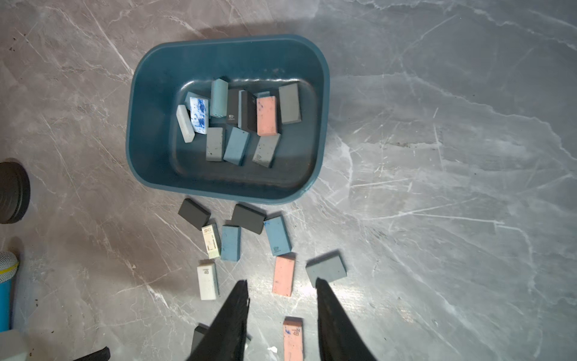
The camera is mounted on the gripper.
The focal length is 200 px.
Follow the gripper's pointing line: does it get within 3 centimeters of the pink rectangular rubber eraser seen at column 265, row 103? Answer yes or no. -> No
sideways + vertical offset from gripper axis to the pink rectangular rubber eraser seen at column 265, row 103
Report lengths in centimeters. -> 2.3 left, 5.1 up
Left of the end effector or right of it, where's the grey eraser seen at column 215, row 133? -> left
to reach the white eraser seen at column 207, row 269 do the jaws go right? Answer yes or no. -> No
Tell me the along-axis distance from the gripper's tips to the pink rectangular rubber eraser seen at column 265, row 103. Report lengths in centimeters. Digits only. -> 20.3
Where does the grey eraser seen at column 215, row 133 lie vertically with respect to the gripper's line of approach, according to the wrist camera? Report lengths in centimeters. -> 1.2 up
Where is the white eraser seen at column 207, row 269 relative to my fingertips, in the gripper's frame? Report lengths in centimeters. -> 10.7 left, 15.0 down, 13.7 forward
